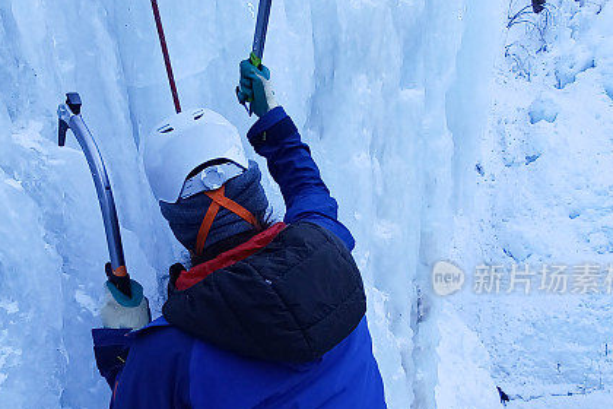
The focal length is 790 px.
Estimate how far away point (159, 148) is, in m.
1.60
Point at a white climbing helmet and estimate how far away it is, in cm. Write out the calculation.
Pixel: (190, 154)
Edges: (146, 173), (240, 136)
Apparent span = √((240 − 146)² + (173 − 136)²) = 101 px
True span ≈ 20.0 cm
Distance from the camera = focal length × true span ÷ apparent span = 790 × 20.0 ÷ 101 = 156.4 cm
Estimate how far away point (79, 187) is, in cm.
178.5
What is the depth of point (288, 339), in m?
1.33
